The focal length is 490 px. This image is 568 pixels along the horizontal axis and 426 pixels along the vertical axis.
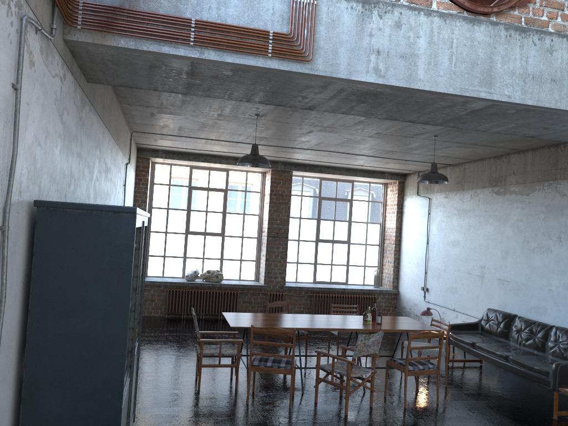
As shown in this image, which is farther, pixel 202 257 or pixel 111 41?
pixel 202 257

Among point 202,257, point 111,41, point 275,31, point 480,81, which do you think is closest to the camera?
point 111,41

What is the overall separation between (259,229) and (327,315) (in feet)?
17.5

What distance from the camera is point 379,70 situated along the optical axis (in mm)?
3906

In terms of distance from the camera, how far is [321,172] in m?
12.4

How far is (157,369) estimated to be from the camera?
741 centimetres

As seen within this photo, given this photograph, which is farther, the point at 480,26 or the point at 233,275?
the point at 233,275

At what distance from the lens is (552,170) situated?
800 centimetres

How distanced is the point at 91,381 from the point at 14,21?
6.49 feet

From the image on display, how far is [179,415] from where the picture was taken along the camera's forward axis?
569 cm

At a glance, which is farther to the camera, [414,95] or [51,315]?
[414,95]

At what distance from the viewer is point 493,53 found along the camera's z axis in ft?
13.6

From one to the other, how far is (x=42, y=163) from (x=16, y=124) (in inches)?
27.9

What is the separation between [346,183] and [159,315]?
19.6 ft

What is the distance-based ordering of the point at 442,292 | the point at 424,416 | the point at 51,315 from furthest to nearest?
the point at 442,292, the point at 424,416, the point at 51,315

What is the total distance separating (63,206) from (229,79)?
1.82m

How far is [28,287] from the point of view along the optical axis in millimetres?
2962

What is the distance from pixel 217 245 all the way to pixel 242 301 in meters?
1.64

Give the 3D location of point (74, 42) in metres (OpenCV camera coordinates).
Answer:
(-1.46, -1.19, 3.44)

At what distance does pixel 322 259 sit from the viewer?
43.7 ft

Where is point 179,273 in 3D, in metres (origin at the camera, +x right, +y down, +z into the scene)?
(-2.63, 1.52, 12.43)

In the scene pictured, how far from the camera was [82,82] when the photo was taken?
13.7ft

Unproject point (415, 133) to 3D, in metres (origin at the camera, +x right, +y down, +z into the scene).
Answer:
(2.11, -1.27, 7.93)
